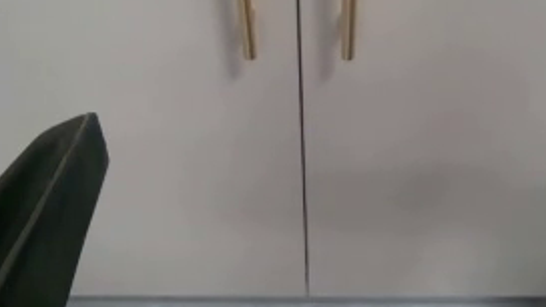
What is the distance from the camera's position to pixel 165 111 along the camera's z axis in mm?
606

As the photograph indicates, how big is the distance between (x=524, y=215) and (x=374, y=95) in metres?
0.26

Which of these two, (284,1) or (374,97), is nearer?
(284,1)

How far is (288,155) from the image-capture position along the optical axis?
0.65 meters

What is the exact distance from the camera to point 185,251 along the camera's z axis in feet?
2.60

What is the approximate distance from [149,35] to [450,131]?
0.946 ft

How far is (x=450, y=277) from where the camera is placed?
0.81 metres

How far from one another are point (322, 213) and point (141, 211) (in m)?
0.20

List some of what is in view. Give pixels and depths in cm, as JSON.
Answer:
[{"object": "cabinet doors", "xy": [524, 93], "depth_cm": 56.8}]

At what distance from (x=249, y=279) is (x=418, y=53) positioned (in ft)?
1.36

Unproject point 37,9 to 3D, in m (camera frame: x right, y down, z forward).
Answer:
(-0.187, -0.115, 0.524)

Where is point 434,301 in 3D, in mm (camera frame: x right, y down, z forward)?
(241, 221, 957)

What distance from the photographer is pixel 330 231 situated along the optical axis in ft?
2.45

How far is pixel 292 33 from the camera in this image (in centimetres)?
52.9

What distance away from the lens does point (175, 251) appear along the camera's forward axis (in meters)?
0.79

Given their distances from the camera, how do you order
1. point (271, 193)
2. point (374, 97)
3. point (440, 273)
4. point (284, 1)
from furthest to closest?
point (440, 273) → point (271, 193) → point (374, 97) → point (284, 1)

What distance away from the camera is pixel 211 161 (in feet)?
2.16

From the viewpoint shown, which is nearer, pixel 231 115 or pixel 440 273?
pixel 231 115
